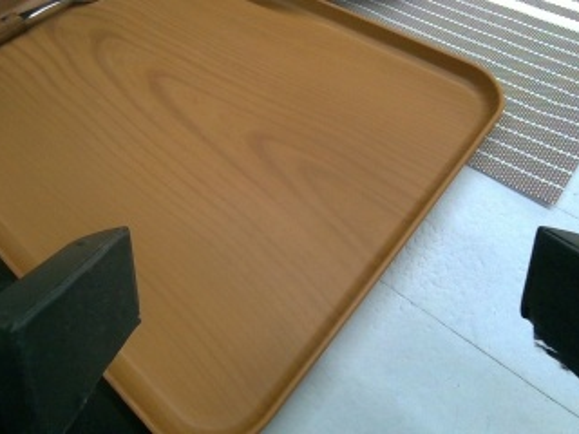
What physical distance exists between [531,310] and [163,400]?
148 mm

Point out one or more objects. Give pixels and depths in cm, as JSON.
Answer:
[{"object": "placemat", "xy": [561, 82], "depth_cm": 24.9}, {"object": "tray", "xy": [208, 154], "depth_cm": 23.6}]

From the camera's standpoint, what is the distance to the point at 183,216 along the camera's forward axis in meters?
0.22

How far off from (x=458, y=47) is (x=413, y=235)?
0.15 meters

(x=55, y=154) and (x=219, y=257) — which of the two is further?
(x=55, y=154)

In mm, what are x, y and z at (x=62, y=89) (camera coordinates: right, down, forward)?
(-160, -90, 276)

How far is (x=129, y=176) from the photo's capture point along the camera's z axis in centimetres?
23.3

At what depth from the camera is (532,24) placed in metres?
0.28

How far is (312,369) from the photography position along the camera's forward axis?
174mm

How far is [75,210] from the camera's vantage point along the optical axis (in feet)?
0.74

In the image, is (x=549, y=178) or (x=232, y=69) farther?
(x=232, y=69)

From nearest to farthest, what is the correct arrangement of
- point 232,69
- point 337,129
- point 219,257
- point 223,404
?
point 223,404 → point 219,257 → point 337,129 → point 232,69

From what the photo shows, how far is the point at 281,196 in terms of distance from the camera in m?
0.22

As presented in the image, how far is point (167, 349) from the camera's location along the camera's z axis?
0.593ft

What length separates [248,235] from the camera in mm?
206

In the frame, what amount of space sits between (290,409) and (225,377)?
0.03m

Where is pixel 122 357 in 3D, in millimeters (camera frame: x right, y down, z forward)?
(-76, 64, 179)

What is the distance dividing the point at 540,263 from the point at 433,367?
10.3 cm
